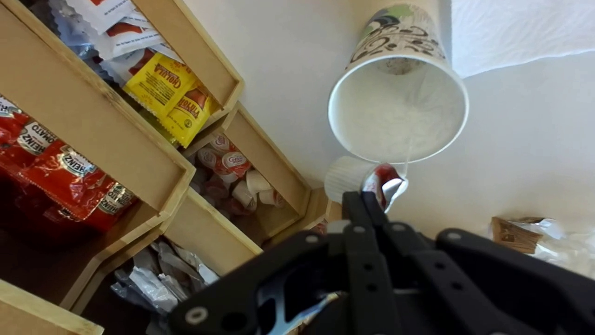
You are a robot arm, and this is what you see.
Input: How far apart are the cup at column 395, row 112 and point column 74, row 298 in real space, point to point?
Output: 28.5 cm
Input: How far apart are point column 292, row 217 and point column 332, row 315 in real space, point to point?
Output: 38.7 cm
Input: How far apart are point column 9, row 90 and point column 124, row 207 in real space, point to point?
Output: 11.5 cm
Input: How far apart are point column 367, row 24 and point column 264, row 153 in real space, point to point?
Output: 20.0 cm
